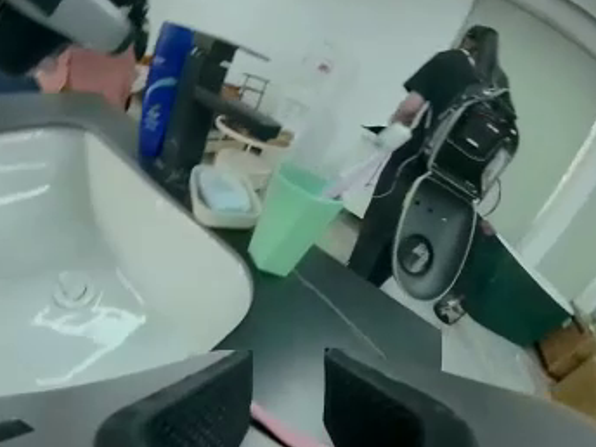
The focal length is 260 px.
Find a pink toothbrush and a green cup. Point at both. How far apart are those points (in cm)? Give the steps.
Pink toothbrush: at (300, 440), depth: about 12.6 cm
Green cup: at (291, 219), depth: about 21.2 cm
Offset in the image plane: about 13.0 cm
Depth offset = 21.2 - 12.6 = 8.6 cm
Distance = sqrt(offset in the image plane^2 + depth offset^2) = sqrt(13.0^2 + 8.6^2) = 15.6 cm
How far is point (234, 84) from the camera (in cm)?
218.1
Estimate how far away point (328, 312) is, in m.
0.24
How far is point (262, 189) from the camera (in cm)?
211.7
